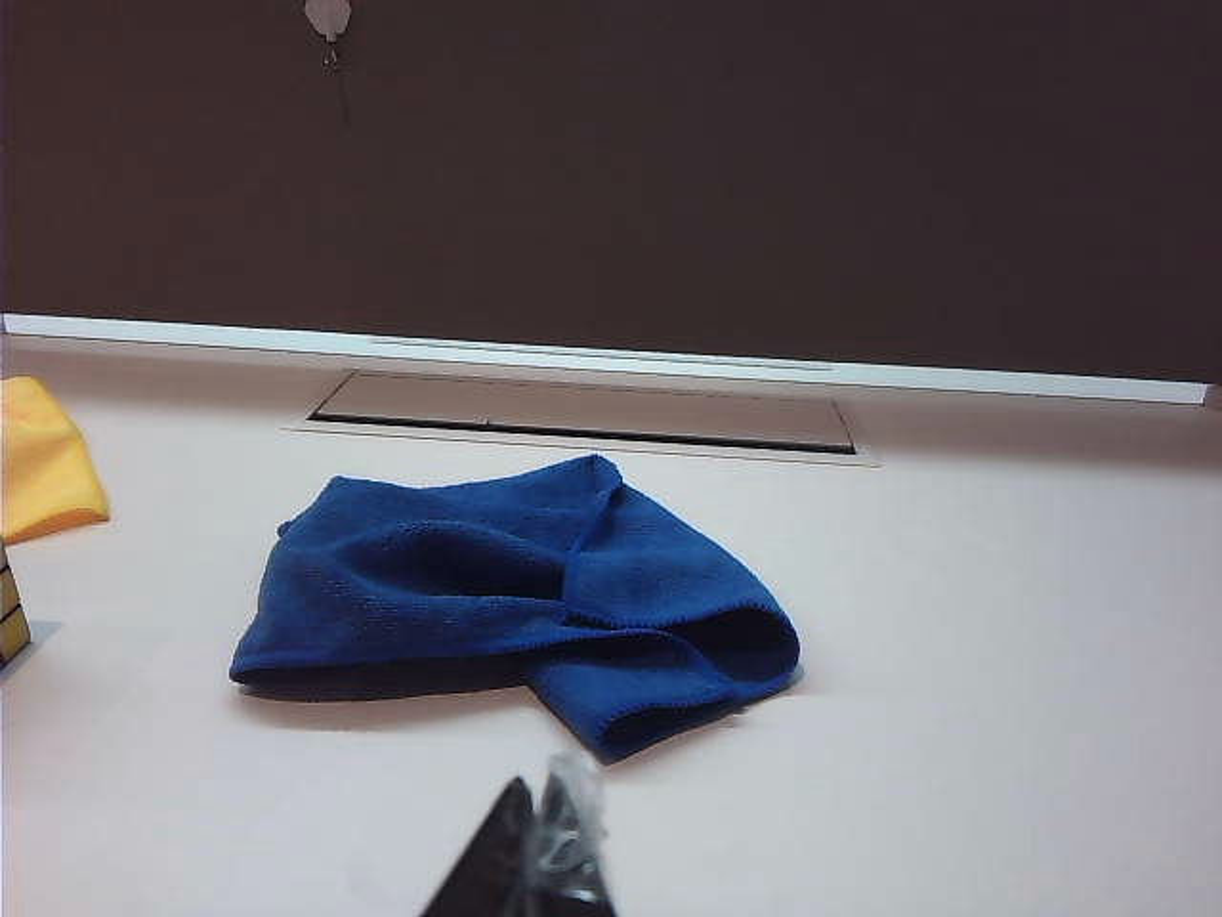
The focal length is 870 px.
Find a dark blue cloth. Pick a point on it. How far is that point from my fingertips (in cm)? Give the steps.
Where the fingertips would meet: at (540, 793), depth ~ 9.6 cm
Dark blue cloth: at (554, 577), depth ~ 37.7 cm
Forward = object depth - fingertip depth = 37.7 - 9.6 = 28.1 cm
Right of the fingertips ~ -2.0 cm
Down from the fingertips ~ 1.6 cm
Straight-line distance = sqrt(forward**2 + right**2 + down**2) = sqrt(28.1**2 + (-2.0)**2 + 1.6**2) = 28.2 cm
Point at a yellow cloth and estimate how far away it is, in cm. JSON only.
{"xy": [52, 491], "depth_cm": 47.4}
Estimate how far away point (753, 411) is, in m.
0.64
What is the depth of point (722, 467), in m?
0.55
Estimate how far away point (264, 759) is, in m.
0.32
